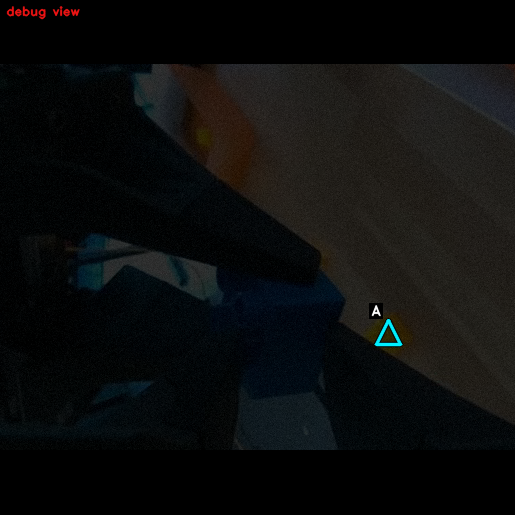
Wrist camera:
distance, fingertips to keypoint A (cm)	34.0
